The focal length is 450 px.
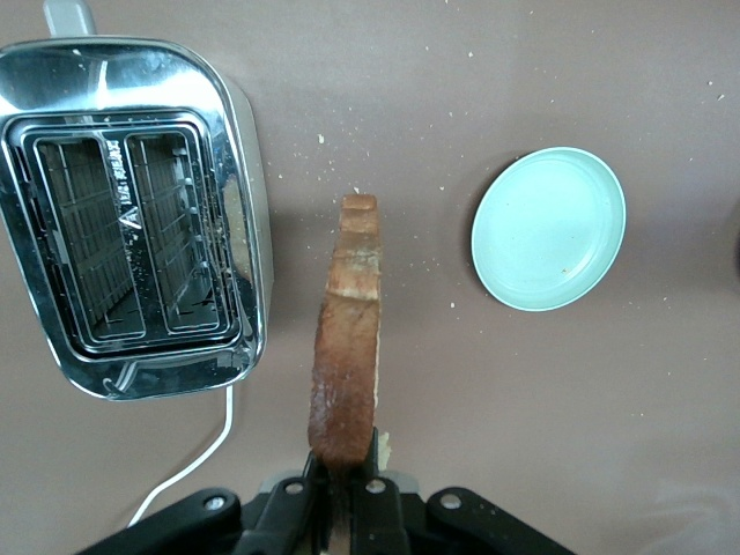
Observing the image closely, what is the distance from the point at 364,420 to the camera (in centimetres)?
12.9

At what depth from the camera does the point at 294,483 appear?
0.387ft

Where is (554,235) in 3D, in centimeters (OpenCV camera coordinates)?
(22.3, -5.8, 55.2)

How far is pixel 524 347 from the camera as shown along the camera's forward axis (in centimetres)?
60.7

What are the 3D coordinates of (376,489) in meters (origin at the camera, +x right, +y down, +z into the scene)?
(0.001, 0.054, 0.116)

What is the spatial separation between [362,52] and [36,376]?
0.50 m

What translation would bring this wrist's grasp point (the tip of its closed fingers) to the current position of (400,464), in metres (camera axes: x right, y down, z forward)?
(0.048, 0.196, 0.471)

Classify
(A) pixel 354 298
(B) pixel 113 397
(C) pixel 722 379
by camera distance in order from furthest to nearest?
(C) pixel 722 379 → (B) pixel 113 397 → (A) pixel 354 298

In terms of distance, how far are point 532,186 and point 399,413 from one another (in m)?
0.34

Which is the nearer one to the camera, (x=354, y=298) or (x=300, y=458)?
(x=354, y=298)

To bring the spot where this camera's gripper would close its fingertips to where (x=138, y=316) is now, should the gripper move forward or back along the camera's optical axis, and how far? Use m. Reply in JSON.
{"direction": "forward", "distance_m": 0.165}

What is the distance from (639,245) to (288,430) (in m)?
0.52

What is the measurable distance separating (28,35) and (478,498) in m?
0.52

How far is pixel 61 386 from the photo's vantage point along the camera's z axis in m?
0.51

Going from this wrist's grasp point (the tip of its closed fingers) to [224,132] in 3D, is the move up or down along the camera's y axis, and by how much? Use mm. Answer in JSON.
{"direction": "up", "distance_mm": 159}

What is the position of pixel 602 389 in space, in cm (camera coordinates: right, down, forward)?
(33.9, 15.7, 65.8)

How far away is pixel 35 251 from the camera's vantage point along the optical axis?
28.7 cm

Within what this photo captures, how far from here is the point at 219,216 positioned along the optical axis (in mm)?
303

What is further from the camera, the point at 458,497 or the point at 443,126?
the point at 443,126

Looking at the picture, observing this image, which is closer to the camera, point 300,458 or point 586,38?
point 586,38

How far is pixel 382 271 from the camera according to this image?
20.97 inches

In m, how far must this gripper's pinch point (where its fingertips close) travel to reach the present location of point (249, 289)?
0.19

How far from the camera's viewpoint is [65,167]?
0.29 metres

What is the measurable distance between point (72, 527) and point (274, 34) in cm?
64.4

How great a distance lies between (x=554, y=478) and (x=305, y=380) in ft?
1.43

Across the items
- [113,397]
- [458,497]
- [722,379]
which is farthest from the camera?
[722,379]

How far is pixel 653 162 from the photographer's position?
552mm
